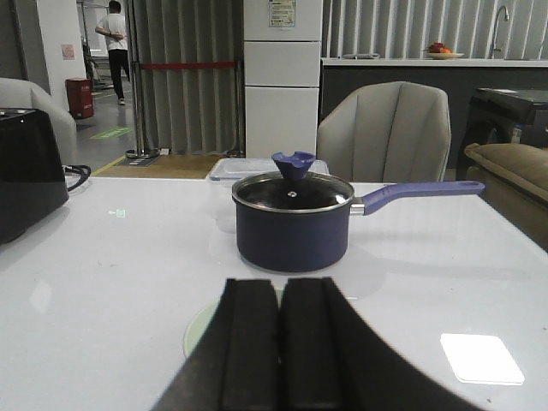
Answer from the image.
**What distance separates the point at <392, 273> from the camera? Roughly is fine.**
roughly 563 millimeters

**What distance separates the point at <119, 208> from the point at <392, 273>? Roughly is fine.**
roughly 493 millimeters

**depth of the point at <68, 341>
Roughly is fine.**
roughly 430 millimeters

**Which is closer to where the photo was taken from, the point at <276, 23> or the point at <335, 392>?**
the point at <335, 392>

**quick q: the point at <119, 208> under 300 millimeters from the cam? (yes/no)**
no

